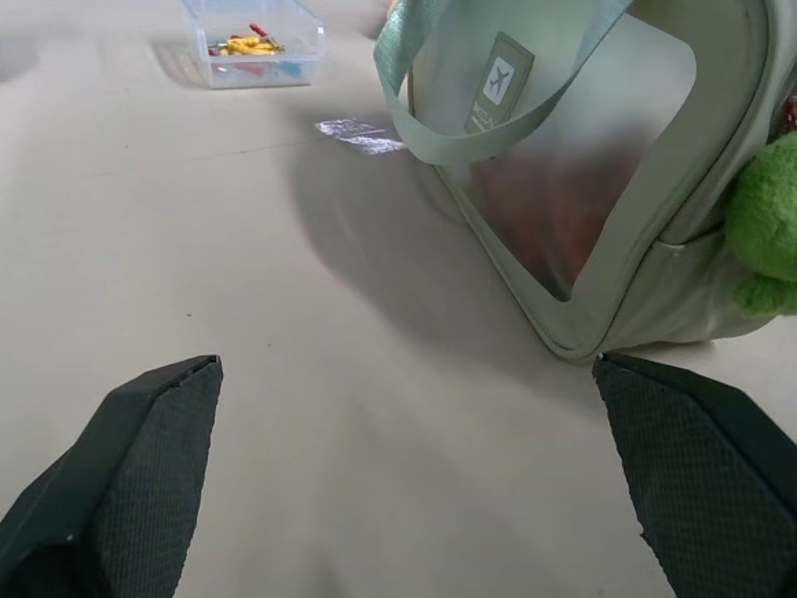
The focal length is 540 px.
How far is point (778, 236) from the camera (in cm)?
15.9
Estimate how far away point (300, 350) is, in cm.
21.6
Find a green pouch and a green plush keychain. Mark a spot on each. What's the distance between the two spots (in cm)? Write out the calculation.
Green pouch: at (606, 207), depth ≈ 19.6 cm
Green plush keychain: at (767, 228), depth ≈ 16.0 cm
Difference in the image plane ≈ 3.5 cm
Depth difference = 19.6 - 16.0 = 3.6 cm
Straight-line distance = sqrt(difference in the image plane^2 + depth difference^2) = sqrt(3.5^2 + 3.6^2) = 5.0 cm
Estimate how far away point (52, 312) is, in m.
0.21
